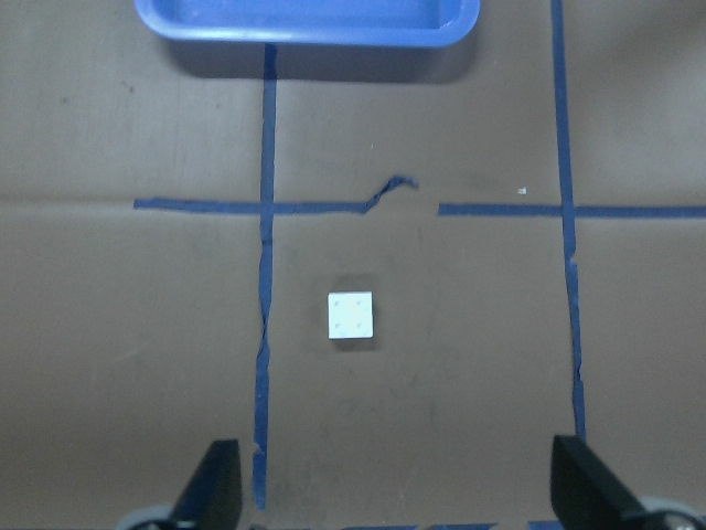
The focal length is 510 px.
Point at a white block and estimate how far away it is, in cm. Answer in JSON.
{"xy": [349, 308], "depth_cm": 36.9}
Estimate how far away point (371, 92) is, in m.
0.416
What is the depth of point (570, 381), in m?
0.390
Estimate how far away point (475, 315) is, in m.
0.394
